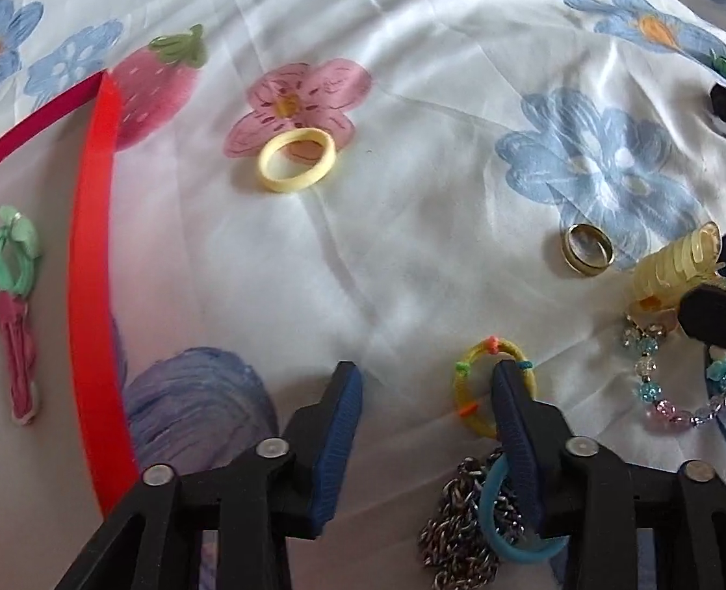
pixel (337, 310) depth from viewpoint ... 141 mm.
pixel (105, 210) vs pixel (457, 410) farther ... Pixel (105, 210).
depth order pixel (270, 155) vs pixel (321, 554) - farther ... Pixel (270, 155).
